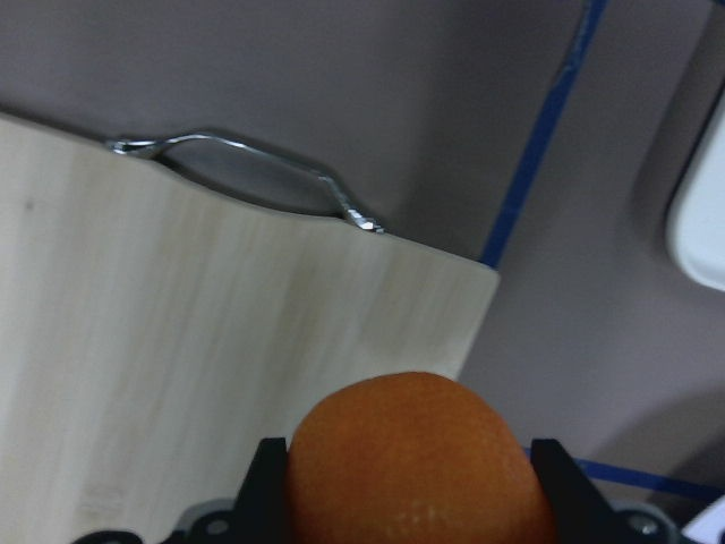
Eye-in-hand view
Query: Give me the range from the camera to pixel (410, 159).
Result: about 0.233 metres
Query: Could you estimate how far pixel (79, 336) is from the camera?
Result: about 0.222 metres
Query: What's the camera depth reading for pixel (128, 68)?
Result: about 0.207 metres
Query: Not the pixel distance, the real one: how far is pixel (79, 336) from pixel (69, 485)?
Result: about 0.074 metres
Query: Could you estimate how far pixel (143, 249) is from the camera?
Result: about 0.216 metres
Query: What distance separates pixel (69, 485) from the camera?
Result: about 0.239 metres
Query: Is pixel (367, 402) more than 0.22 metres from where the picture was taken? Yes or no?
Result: no
